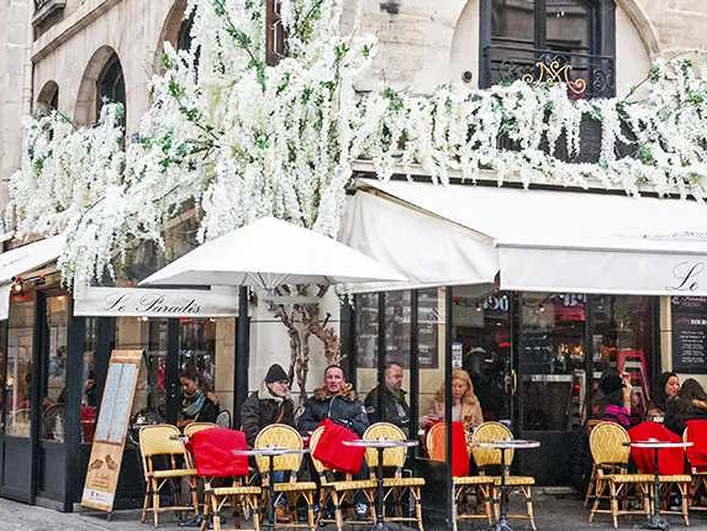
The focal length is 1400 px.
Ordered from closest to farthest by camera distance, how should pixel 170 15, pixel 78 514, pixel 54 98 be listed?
pixel 78 514, pixel 170 15, pixel 54 98

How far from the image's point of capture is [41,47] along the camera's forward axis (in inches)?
883

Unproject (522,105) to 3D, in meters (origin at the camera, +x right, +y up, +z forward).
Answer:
(1.71, 1.62, 14.22)

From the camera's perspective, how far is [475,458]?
484 inches

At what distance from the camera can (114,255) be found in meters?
13.6

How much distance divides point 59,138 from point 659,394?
8924mm

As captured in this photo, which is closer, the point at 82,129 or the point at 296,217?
the point at 296,217

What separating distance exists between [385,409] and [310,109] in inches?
116

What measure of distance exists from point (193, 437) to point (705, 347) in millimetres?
6950

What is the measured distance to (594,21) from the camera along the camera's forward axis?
15.5 meters

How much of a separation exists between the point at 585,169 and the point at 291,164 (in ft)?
10.0

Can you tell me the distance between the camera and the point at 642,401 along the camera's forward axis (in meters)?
15.8

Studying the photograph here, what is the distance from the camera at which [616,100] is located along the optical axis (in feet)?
48.1

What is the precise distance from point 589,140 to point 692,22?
2214mm

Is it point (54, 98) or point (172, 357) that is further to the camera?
point (54, 98)

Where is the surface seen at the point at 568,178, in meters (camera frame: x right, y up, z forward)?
(2.18, 0.88, 14.24)

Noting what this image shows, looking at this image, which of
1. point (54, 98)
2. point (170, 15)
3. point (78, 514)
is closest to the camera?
point (78, 514)

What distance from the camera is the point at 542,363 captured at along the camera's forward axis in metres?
15.7

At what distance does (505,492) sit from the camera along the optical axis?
467 inches

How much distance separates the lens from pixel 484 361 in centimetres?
1550

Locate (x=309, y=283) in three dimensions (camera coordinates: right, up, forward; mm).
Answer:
(-415, -167, 13117)

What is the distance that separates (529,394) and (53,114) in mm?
8504

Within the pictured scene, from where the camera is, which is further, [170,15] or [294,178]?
[170,15]
